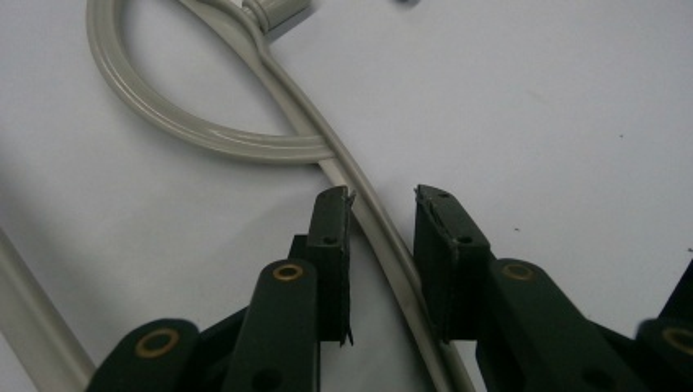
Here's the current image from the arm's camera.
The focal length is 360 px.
<question>What is the distance between the camera and the point at (461, 105)? I need it in inches. Digits only.</question>
<answer>5.1</answer>
<question>How far into the scene is the point at (643, 152), counting from the camera? I need it in inches. Digits only.</question>
<answer>4.9</answer>
<question>is the camera less than 8 in away from the point at (517, 85)</question>
<answer>Yes</answer>
<question>Depth of the point at (245, 89) from the viewer? I need it in inches. Digits only.</question>
<answer>5.0</answer>
<question>Is the camera more than 2 in away from the point at (46, 288)?</question>
<answer>Yes</answer>
<question>Let me know the depth of the point at (198, 226). I need it in inches. Digits only.</question>
<answer>4.3</answer>
<question>The point at (613, 183) — depth? I need it in inches. Digits only.</question>
<answer>4.8</answer>
